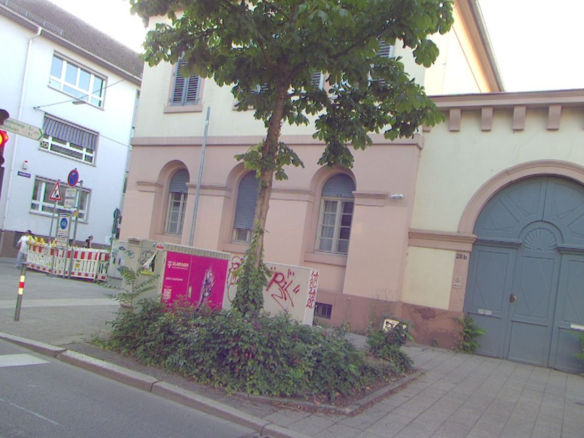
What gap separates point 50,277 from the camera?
18.1 metres

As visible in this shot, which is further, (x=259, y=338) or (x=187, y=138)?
(x=187, y=138)

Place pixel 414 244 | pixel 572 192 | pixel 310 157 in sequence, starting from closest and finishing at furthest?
pixel 572 192 → pixel 414 244 → pixel 310 157

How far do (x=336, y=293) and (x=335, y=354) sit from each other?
5898 millimetres

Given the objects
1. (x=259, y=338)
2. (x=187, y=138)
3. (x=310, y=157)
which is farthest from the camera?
(x=187, y=138)

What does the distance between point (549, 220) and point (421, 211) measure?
268 cm

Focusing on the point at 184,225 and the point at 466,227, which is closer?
the point at 466,227

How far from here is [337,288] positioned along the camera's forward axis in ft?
40.9

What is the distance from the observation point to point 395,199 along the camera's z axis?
11.7 m

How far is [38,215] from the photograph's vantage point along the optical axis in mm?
25315

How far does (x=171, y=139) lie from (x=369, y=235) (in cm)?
704

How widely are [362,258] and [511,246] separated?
3269 millimetres

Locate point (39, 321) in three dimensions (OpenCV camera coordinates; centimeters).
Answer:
(-434, 170, 855)

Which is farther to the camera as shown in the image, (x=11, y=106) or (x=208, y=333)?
(x=11, y=106)

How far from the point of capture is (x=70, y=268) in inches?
680

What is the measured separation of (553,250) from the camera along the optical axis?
10621 millimetres

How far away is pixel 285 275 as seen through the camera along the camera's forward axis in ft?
32.1

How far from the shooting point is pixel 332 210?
44.2 feet

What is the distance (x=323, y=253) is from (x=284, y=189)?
1860 millimetres

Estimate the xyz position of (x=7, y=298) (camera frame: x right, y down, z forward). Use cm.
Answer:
(-608, 163, 1068)

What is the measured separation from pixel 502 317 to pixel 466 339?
2.91 feet

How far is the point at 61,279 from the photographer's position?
1739 cm

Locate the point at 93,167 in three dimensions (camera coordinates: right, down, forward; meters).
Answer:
(-10.89, -2.68, 28.07)
